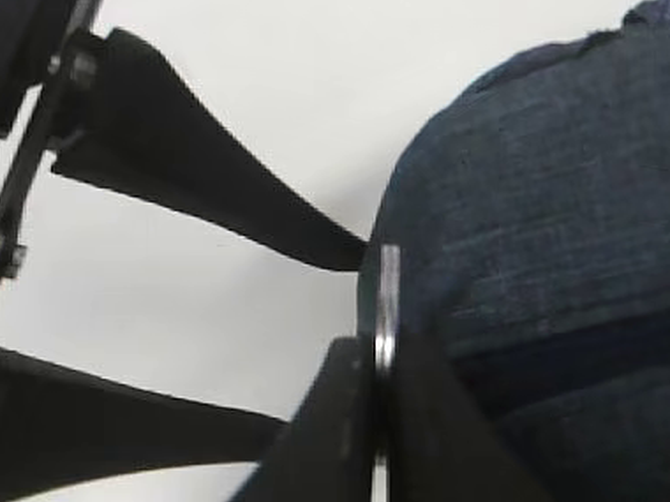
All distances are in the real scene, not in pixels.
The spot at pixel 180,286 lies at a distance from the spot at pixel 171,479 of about 8.0 cm.
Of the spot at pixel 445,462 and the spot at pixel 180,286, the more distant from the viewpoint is the spot at pixel 180,286.
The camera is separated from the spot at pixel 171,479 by 31.6 cm.
